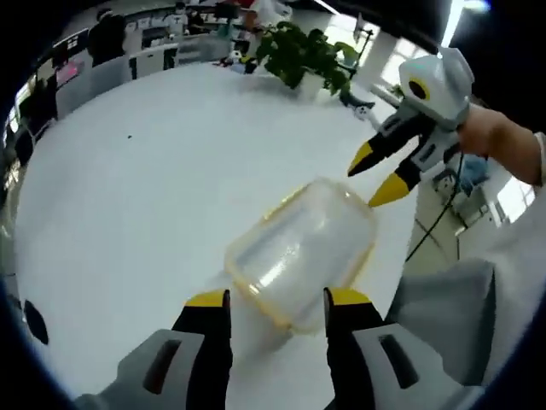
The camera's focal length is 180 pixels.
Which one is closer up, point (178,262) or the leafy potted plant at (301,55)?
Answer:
Point (178,262).
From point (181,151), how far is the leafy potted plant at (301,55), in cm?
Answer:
46.1 centimetres.
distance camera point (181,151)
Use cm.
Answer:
29.3 centimetres.
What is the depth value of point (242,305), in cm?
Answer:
18.3 centimetres.
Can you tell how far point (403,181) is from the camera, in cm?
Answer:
15.0 centimetres.
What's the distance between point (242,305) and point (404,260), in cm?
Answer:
29.7 centimetres.
